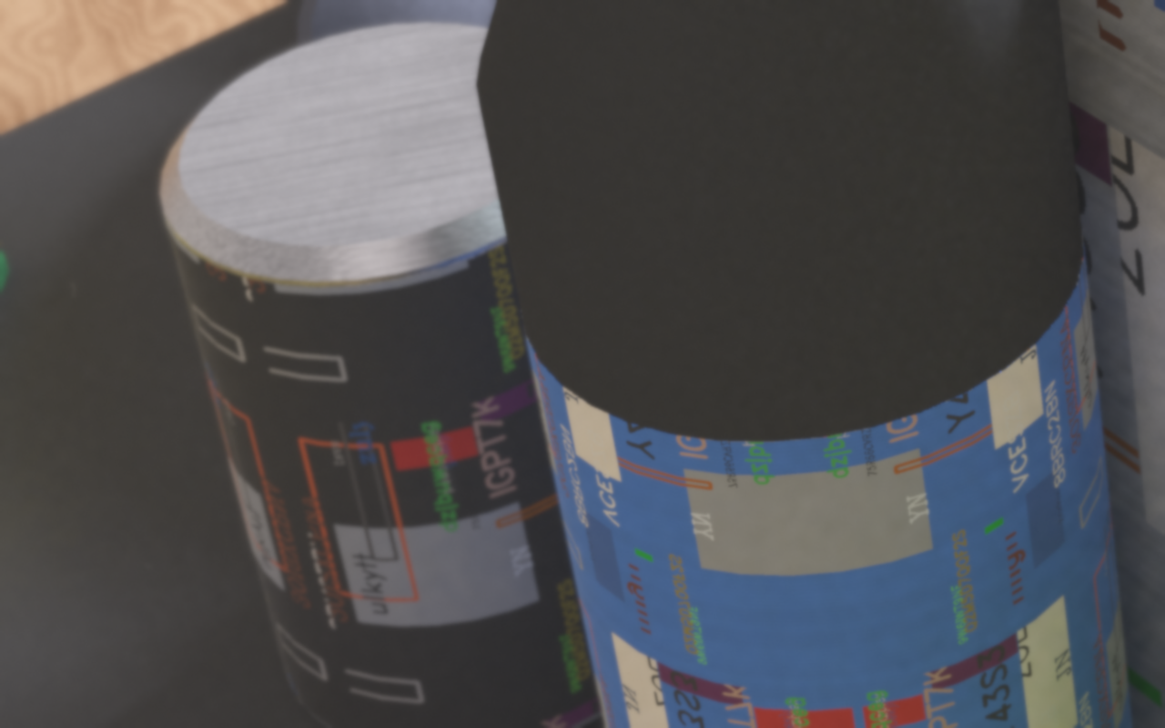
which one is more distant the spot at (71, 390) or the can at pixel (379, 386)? the spot at (71, 390)
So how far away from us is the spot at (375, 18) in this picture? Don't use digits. eight hundred thirty-seven millimetres
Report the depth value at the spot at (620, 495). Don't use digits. five hundred twenty-two millimetres
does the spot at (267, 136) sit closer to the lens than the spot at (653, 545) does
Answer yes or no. no
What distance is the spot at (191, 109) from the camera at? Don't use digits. eight hundred eighty-one millimetres
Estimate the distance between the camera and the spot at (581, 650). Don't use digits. six hundred eighty millimetres
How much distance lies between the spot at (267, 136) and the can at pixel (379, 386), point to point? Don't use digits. forty-nine millimetres
